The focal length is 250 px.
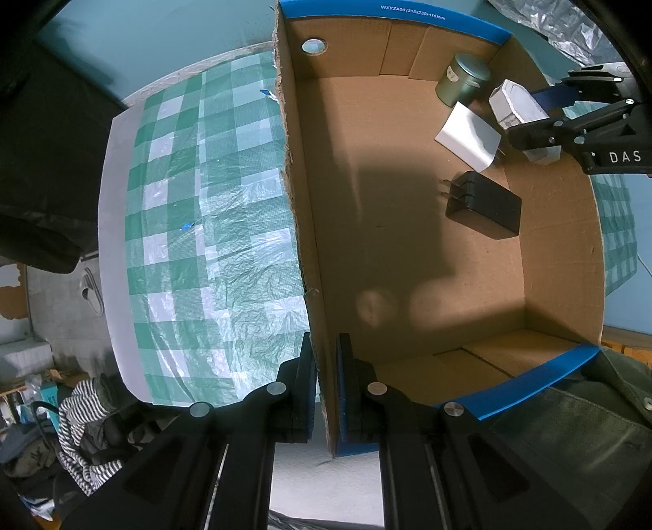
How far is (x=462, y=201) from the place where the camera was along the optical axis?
0.572ft

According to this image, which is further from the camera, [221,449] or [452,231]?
[452,231]

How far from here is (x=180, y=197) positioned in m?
0.210

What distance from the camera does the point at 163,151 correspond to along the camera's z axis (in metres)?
0.209

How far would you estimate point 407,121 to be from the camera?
0.672 feet

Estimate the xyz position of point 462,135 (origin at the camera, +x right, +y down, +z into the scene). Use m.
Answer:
(0.127, -0.128, 0.178)

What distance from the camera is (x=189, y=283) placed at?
21.0 cm

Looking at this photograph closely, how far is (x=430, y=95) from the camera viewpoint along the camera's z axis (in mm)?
204

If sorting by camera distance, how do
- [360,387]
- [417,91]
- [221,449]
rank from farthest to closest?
[417,91] > [360,387] > [221,449]

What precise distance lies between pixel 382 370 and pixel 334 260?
10.0 centimetres

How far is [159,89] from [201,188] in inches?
7.51

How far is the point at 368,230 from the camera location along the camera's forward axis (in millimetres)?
206

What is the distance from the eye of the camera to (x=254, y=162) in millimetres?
209

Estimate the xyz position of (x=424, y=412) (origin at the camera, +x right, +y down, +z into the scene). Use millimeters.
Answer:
(34, 47, 71)

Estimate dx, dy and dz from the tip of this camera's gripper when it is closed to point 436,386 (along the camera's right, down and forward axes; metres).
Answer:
(0.078, 0.043, 0.018)

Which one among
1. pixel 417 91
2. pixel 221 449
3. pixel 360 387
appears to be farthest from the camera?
pixel 417 91

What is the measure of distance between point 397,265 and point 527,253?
0.492 ft

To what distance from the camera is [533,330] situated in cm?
19.0

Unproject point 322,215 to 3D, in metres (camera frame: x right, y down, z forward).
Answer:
(-0.002, -0.050, 0.206)

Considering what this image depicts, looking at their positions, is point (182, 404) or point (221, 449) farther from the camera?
point (182, 404)

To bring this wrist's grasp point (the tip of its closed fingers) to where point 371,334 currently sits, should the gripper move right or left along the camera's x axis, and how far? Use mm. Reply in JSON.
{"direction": "right", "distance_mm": 40}

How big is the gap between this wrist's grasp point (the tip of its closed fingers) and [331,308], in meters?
0.076

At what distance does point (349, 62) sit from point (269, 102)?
9.3 cm

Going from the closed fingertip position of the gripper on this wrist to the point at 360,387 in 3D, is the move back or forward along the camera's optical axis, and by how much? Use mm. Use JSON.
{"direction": "back", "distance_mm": 48}

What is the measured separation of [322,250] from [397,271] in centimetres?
6.7

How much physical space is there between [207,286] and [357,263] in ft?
0.446
